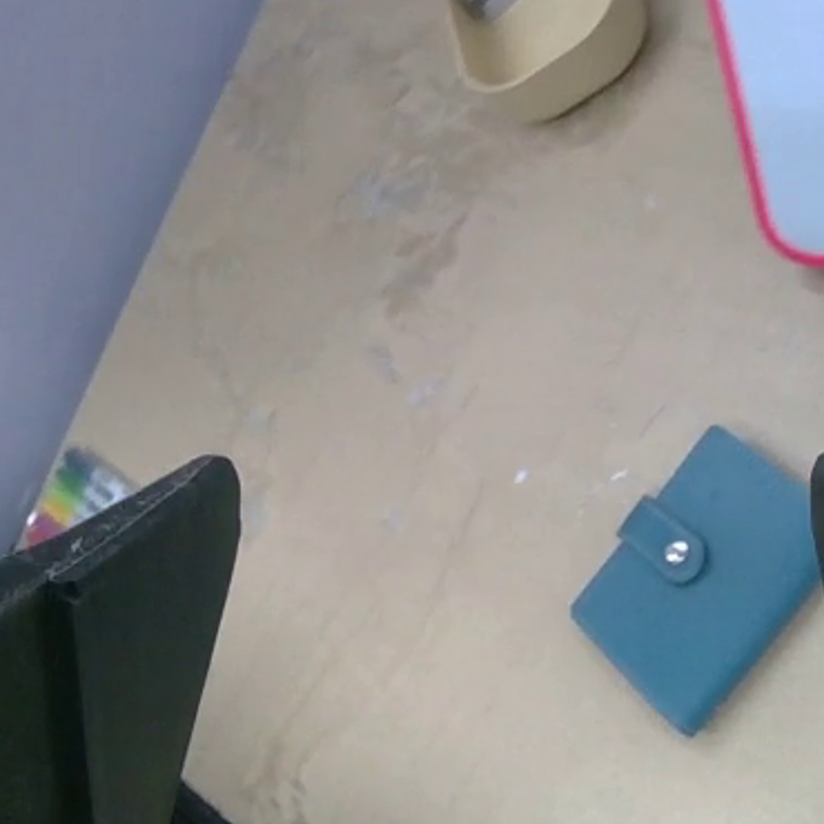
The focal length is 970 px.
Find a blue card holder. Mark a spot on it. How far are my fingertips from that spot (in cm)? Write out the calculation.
Where the fingertips would meet: at (522, 473), depth ~ 15.0 cm
Blue card holder: at (700, 586), depth ~ 38.8 cm
Forward = object depth - fingertip depth = 38.8 - 15.0 = 23.8 cm
Right of the fingertips ~ 6.9 cm
Down from the fingertips ~ 7.0 cm
Straight-line distance = sqrt(forward**2 + right**2 + down**2) = sqrt(23.8**2 + 6.9**2 + 7.0**2) = 25.7 cm
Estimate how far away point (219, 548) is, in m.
0.140
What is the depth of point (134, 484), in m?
0.648
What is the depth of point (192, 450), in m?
0.628
